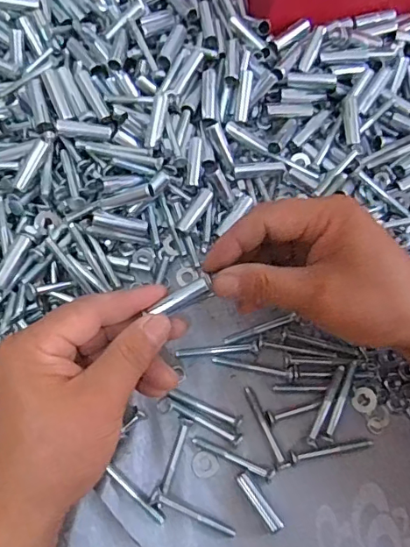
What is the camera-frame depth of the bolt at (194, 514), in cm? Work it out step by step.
Opposite edges: (154, 494), (236, 533)
True span parallel to the image plane ≈ 5.6 cm
Span in the image = √((236 − 154)² + (533 − 494)²) = 91 px
Focal length ≈ 500 px
Depth = focal length × true span ÷ span in the image = 500 × 5.6 ÷ 91 = 30.8 cm
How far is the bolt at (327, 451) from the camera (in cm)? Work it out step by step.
Opposite edges: (291, 458), (372, 442)
True span parallel to the image plane ≈ 5.4 cm
Span in the image = √((372 − 291)² + (458 − 442)²) = 83 px
Depth = focal length × true span ÷ span in the image = 500 × 5.4 ÷ 83 = 32.5 cm
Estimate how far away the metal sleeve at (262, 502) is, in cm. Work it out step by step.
Opposite edges: (239, 473), (278, 531)
True span parallel to the image plane ≈ 4.4 cm
Span in the image = √((278 − 239)² + (531 − 473)²) = 70 px
Depth = focal length × true span ÷ span in the image = 500 × 4.4 ÷ 70 = 31.4 cm
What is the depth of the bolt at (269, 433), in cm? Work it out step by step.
Opposite edges: (244, 387), (285, 468)
True span parallel to the image plane ≈ 6.0 cm
Span in the image = √((285 − 244)² + (468 − 387)²) = 91 px
Depth = focal length × true span ÷ span in the image = 500 × 6.0 ÷ 91 = 33.0 cm
